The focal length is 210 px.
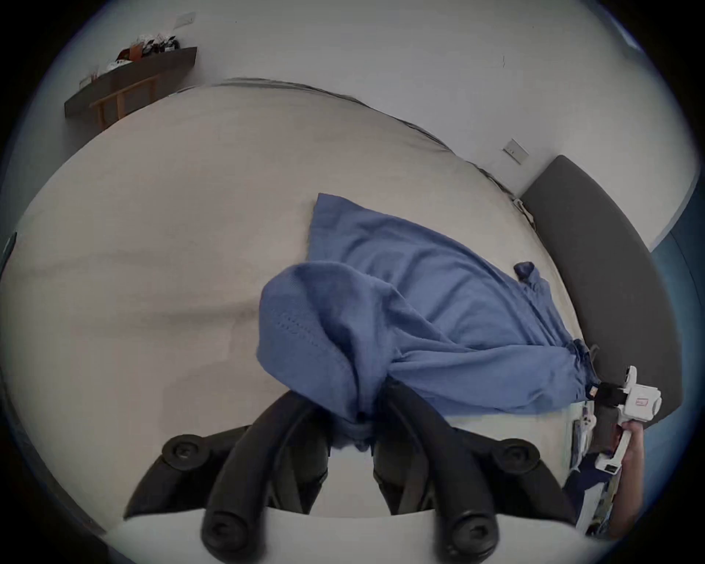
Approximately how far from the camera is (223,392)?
0.437 ft

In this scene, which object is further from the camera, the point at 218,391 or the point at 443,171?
the point at 443,171

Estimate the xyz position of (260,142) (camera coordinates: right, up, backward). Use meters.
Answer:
(-0.180, 0.276, -0.324)

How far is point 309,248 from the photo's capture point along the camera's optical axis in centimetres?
22.7

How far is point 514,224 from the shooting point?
0.67m

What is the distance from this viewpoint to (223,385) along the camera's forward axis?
136 mm

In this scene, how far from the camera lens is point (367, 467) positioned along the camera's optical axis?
133 mm

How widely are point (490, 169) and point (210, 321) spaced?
1.47 m

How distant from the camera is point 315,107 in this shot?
1.828 ft

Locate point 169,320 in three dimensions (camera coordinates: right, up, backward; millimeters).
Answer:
(-166, -34, -139)

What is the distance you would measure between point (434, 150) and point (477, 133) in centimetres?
44.2

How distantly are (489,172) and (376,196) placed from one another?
1.17 meters

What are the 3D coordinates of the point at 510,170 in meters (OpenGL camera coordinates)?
(0.989, 0.704, -0.943)

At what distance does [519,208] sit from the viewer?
3.119 ft

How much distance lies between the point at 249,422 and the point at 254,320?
0.09m

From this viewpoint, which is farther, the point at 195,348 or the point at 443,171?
the point at 443,171

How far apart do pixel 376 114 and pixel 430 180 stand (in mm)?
611

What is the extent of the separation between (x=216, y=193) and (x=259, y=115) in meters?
0.37

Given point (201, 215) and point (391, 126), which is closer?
point (201, 215)

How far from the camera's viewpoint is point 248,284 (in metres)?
0.19

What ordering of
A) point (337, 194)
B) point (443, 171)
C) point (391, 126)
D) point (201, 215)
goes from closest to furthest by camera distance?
point (201, 215) < point (337, 194) < point (443, 171) < point (391, 126)

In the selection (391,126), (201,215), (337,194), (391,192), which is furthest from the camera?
(391,126)

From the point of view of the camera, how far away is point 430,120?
0.84m
